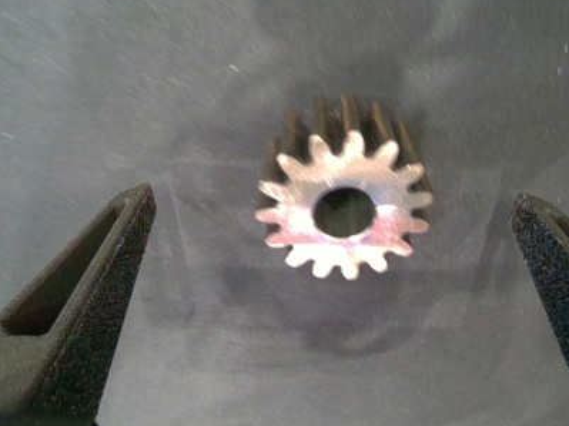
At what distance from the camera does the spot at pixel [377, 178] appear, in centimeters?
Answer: about 10.5 cm
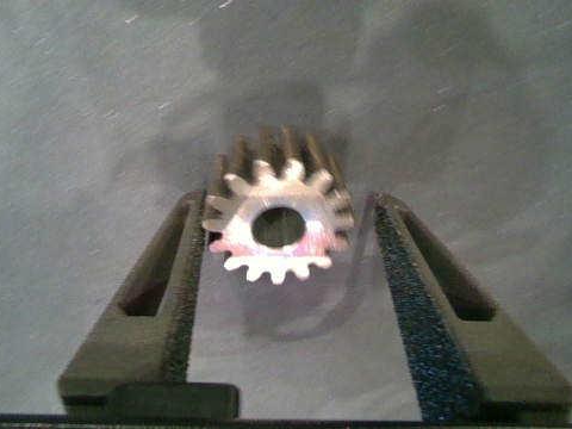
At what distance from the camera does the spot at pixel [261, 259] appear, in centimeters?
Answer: about 11.4 cm
